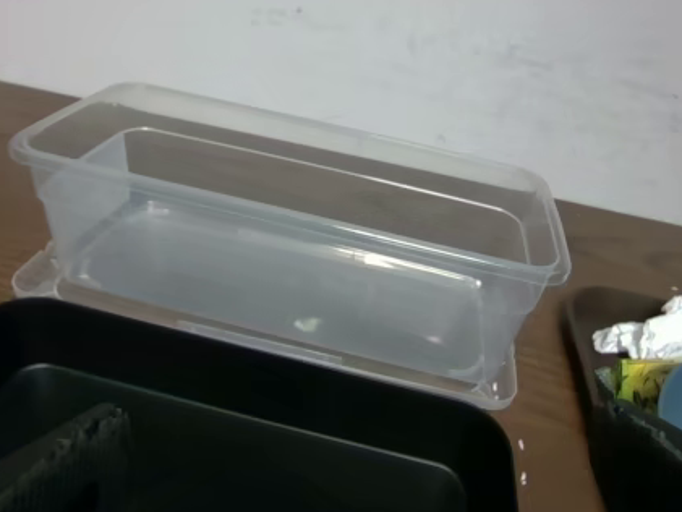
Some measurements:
The spot at (366, 431) further away than the spot at (104, 38)?
nope
How far is the spot at (263, 175) from where the picture was taken?
40.9 centimeters
Please report the distance between the lens and the spot at (456, 89).
55.8 centimeters
How far does the spot at (366, 431) sit from the spot at (104, 38)?
53.3 centimeters
Tell me the distance from the camera to the spot at (62, 284).
35.6 centimeters
Under 4 centimeters from the camera, the spot at (98, 475)?
nope
What's the z-distance of the spot at (468, 255) from the camera?
27.5 centimeters
